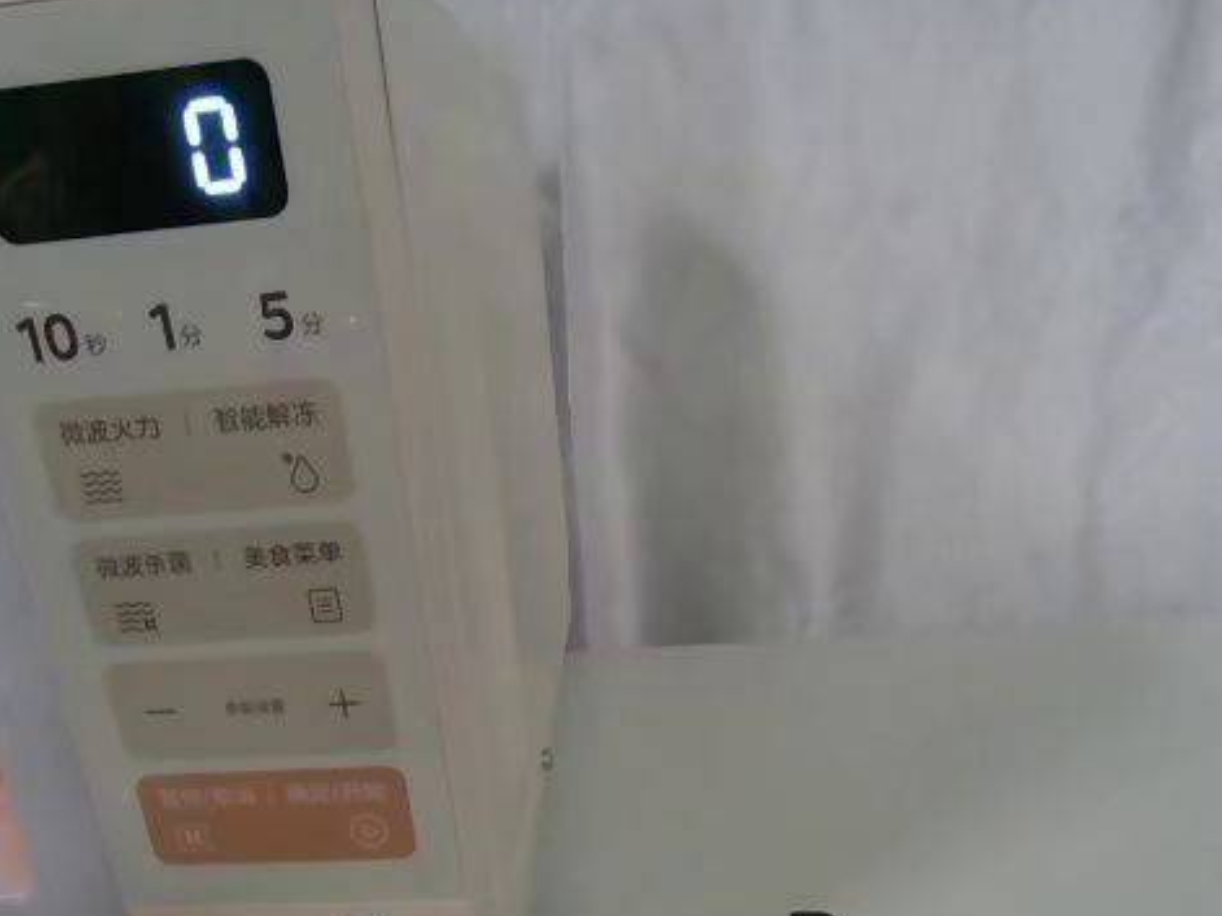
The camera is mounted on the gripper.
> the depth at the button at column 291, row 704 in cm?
Looks like 20.7 centimetres.
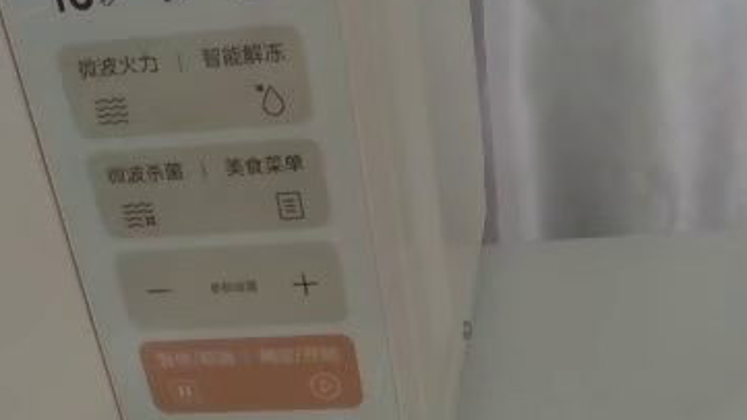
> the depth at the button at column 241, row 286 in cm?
Looks like 20.7 centimetres.
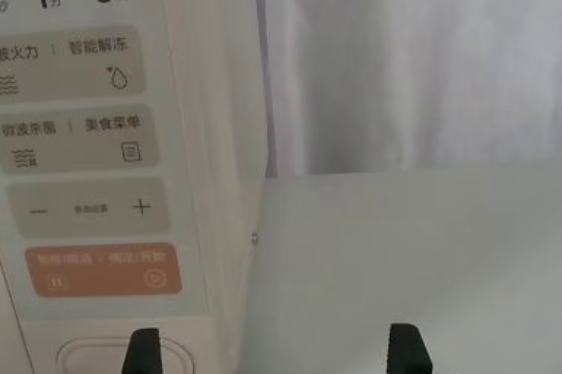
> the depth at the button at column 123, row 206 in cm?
Looks like 20.7 centimetres.
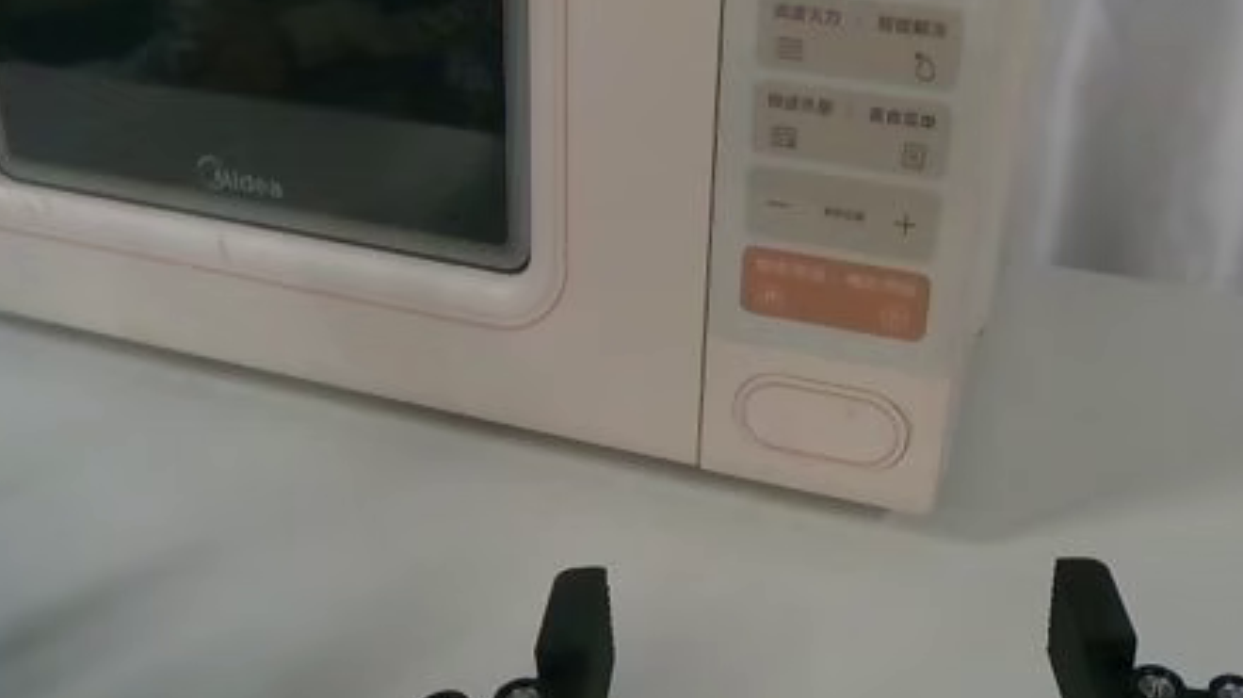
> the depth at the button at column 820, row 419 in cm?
Looks like 36.2 centimetres.
